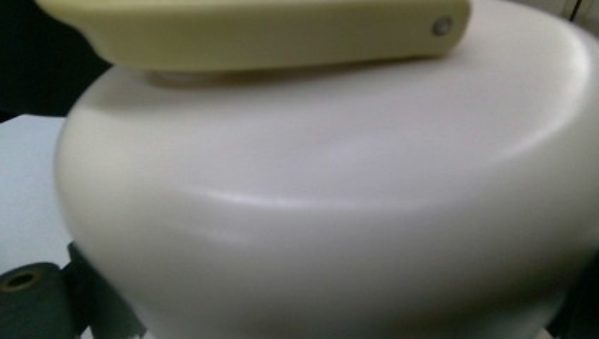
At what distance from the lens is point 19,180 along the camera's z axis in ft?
0.78

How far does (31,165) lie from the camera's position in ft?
0.83

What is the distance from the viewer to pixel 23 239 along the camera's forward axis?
0.19m

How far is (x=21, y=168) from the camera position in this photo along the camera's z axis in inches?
9.91

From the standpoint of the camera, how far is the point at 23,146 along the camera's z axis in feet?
0.92

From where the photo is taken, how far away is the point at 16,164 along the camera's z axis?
25.8 cm

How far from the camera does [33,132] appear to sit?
0.30 meters

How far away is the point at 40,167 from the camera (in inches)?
9.83

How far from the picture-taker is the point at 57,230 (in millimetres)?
190
